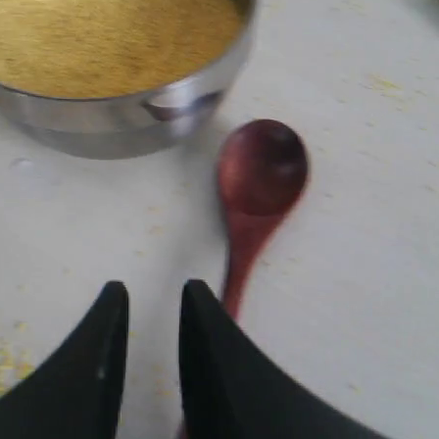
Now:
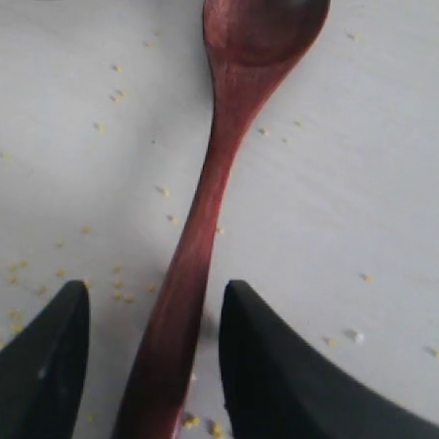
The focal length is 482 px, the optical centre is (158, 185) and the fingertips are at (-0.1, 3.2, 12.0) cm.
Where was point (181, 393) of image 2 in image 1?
out of view
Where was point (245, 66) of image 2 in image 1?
[250, 214]
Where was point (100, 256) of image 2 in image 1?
[142, 356]
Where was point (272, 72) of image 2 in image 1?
[271, 219]
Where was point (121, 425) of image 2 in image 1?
out of view
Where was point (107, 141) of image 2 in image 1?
[146, 264]
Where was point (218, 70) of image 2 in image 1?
[230, 215]
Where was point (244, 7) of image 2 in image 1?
[248, 171]
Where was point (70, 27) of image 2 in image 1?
[118, 178]
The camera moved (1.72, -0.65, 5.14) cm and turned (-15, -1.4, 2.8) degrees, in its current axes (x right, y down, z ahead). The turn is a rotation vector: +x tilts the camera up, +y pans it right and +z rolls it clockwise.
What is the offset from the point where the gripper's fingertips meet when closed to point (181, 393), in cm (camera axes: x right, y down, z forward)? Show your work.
In image 1: out of view, so can't triangulate
Depth by eye ≈ 11.9 cm
Right of the camera = (x - centre x) × depth / focal length = (181 - 158) × 11.9 / 482 = 0.6 cm
Down from the camera = (y - centre y) × depth / focal length = (393 - 185) × 11.9 / 482 = 5.1 cm
From the fingertips = (right, down, depth) - fingertips = (0.6, 5.1, 11.9) - (-0.1, 3.2, 12.0) = (0.7, 1.9, -0.1) cm
Between the fingers? maybe
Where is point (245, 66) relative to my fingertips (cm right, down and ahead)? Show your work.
In image 1: (250, 214)
Lens distortion: small
With the camera's turn undone = (250, 214) rotated by (15, 1.4, -2.8) degrees = (263, 81)
Disparity in x = 263 - 245 = 18 px
Pixels from centre = 263 - 158 = 105 px
Depth = (focal length × move right - pixels from centre × move ahead) / disparity = (482 × 1.72 - 105 × 5.14) / 18 = (829.04 - 539.7) / 18 = 289.34 / 18 = 16.1 cm
Right of the camera = (x - centre x) × depth / focal length = (245 - 158) × 16.1 / 482 = 2.9 cm
Down from the camera = (y - centre y) × depth / focal length = (66 - 185) × 16.1 / 482 = -4.0 cm
From the fingertips = (right, down, depth) - fingertips = (2.9, -4.0, 16.1) - (-0.1, 3.2, 12.0) = (3.0, -7.2, 4.1) cm
Between the fingers? no
